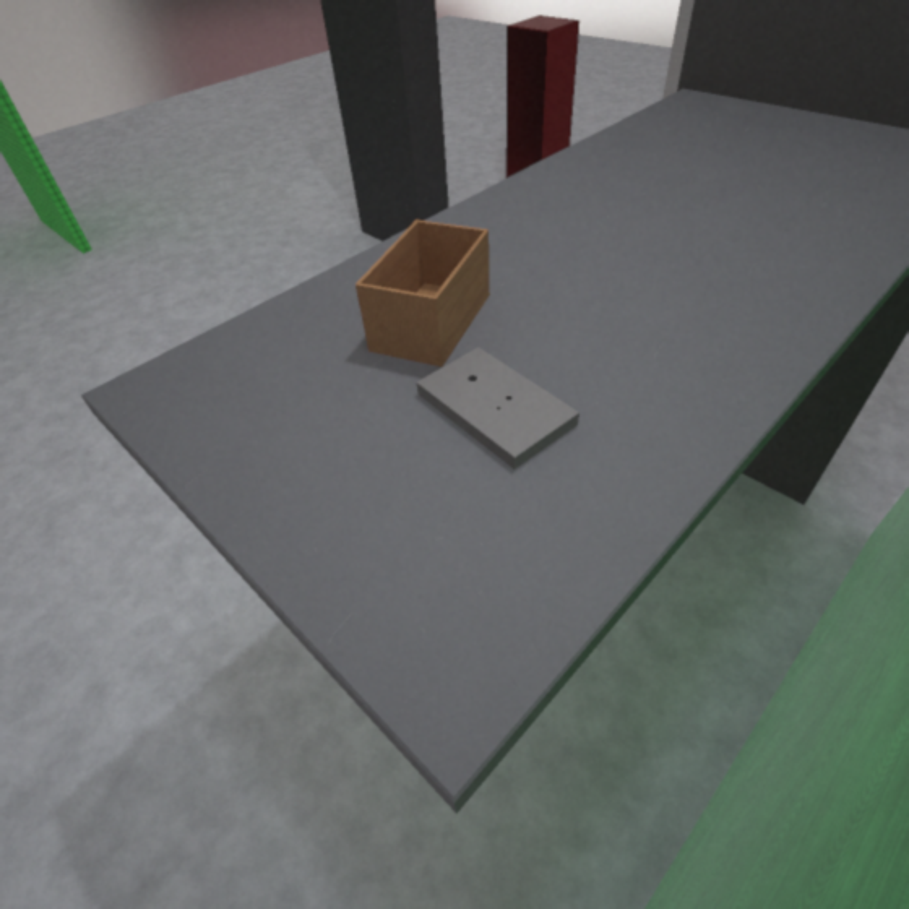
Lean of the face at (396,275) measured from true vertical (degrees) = 0
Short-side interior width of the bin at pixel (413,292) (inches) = 3
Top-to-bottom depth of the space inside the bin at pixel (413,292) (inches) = 3
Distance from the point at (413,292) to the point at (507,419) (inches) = 6
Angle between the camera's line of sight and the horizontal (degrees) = 47
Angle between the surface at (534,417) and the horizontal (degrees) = 0
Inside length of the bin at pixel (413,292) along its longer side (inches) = 5
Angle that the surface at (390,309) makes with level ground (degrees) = 90
